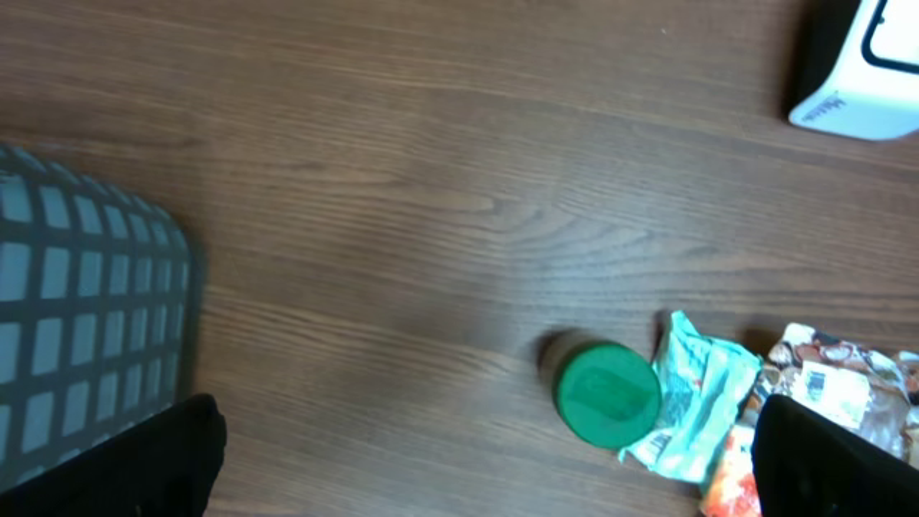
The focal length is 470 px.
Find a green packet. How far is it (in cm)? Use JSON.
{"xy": [707, 368], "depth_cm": 33.9}
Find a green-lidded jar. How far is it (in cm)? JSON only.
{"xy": [598, 375], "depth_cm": 29.7}
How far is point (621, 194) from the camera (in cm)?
38.4
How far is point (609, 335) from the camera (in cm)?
37.9
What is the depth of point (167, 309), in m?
0.328
